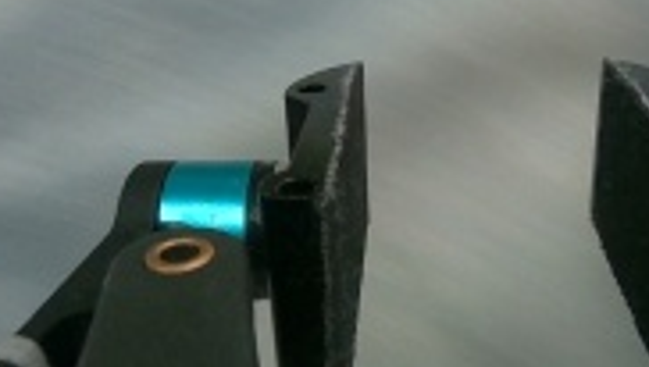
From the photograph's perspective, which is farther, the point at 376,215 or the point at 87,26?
the point at 87,26

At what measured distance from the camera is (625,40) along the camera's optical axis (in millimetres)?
196

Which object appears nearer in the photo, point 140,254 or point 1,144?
point 140,254

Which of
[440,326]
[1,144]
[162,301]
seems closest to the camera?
[162,301]

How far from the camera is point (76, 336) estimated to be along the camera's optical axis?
0.256 feet

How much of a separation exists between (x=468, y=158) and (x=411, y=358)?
5.1 centimetres

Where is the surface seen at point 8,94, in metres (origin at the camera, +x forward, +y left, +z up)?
(0.208, 0.079, 0.023)

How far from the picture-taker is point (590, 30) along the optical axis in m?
0.199

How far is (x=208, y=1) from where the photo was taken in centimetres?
21.9

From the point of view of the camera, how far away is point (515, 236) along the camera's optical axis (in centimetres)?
17.0

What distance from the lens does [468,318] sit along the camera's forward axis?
0.526ft

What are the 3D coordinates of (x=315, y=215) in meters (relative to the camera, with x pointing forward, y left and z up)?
(0.080, 0.001, -0.003)

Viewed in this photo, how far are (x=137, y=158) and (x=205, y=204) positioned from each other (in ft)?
0.365

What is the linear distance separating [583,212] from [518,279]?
0.023 meters

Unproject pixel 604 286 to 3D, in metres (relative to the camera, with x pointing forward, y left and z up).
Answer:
(0.160, -0.060, -0.022)

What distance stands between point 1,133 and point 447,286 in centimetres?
11.7

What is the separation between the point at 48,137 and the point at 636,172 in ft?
0.488

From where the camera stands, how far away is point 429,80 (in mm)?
195

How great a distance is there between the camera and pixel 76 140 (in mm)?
198

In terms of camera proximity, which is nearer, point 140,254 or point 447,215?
point 140,254

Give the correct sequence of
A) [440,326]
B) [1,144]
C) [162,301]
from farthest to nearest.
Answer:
[1,144] → [440,326] → [162,301]

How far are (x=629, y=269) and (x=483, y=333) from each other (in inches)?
2.48

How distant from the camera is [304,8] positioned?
0.214 meters
